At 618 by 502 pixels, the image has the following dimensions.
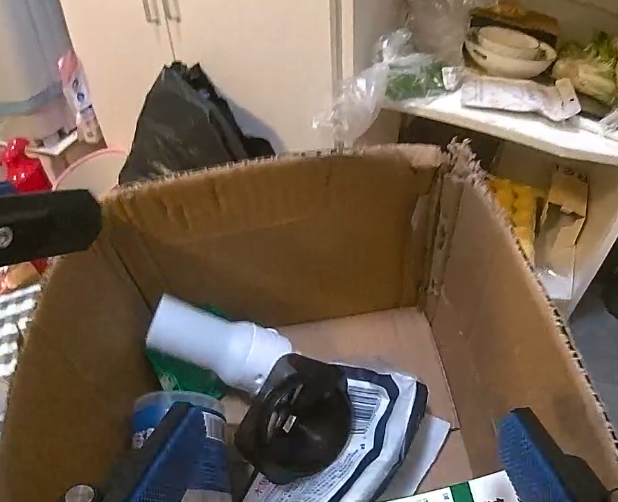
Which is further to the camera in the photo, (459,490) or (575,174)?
(575,174)

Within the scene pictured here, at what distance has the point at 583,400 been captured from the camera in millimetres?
125

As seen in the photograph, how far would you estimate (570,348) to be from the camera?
139 millimetres

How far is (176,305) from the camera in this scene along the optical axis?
26.7 cm

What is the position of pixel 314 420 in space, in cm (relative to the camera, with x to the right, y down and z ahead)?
(0.2, 9.3, 22.4)

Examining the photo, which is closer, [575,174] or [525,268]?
[525,268]

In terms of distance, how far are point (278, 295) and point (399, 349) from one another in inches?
3.81

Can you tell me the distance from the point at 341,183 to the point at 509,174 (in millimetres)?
820

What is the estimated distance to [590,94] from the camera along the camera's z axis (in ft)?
1.85

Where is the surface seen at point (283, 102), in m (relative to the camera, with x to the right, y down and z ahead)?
(-0.047, -0.254, 0.702)

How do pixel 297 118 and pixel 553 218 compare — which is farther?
pixel 553 218

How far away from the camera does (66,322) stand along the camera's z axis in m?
0.20

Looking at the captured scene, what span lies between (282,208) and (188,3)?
1.961ft

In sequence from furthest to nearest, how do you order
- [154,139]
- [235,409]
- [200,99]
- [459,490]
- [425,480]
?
[154,139]
[200,99]
[235,409]
[425,480]
[459,490]

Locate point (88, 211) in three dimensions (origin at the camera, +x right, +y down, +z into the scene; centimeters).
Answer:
(-6.7, -1.3, 11.7)

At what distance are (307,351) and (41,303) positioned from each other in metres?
0.19

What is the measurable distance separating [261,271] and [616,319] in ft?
3.07

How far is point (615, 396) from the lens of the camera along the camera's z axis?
69.8cm

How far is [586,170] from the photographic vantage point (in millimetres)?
878

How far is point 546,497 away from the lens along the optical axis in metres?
0.07

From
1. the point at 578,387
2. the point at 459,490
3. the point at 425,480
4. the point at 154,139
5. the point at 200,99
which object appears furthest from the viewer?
the point at 154,139

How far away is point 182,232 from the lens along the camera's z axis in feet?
0.82

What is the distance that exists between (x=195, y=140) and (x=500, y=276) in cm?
59.9
